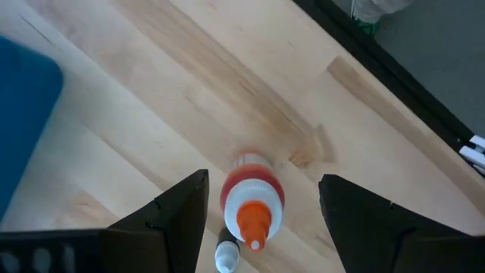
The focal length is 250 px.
range to the small bottle at (251, 193): 110 millimetres.
EE-frame vertical error the small bottle at (251, 193): Down: 5 millimetres.
L/R offset to the small bottle at (251, 193): Left: 7 millimetres.
